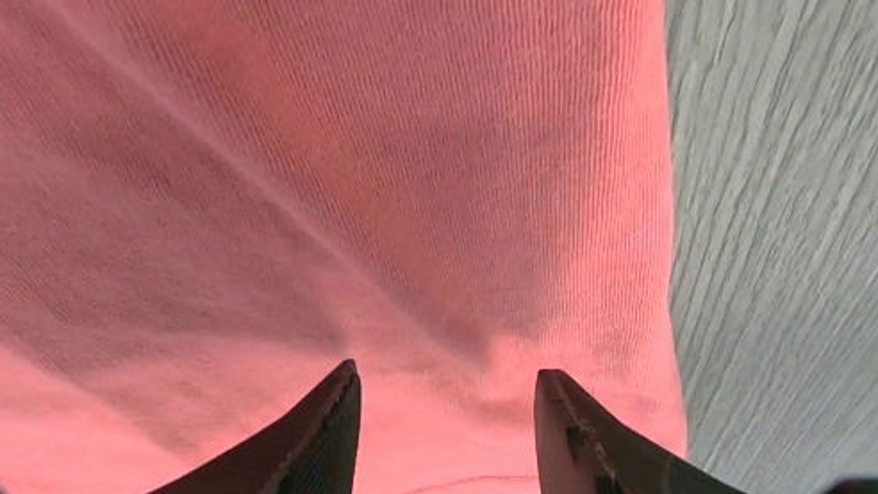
**Question:** Give the distance from the end effector fingertips to the salmon t-shirt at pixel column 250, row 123. Answer in centimetres. Answer in JSON.
**Answer:** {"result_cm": 6.9}

